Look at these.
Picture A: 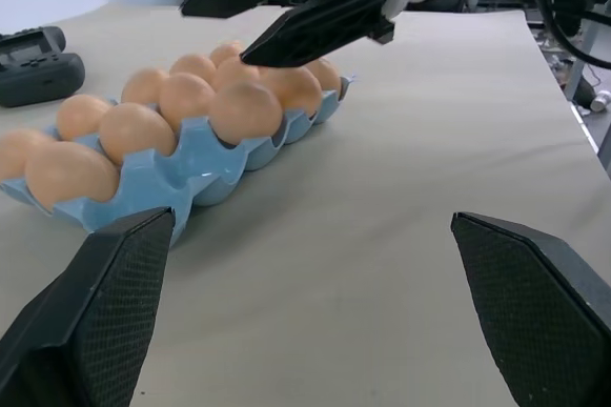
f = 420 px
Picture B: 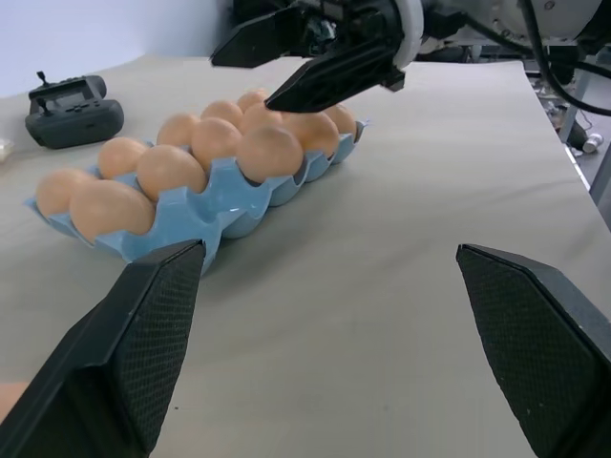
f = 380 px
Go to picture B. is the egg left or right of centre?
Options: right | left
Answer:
left
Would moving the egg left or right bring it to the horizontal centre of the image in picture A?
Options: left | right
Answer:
right
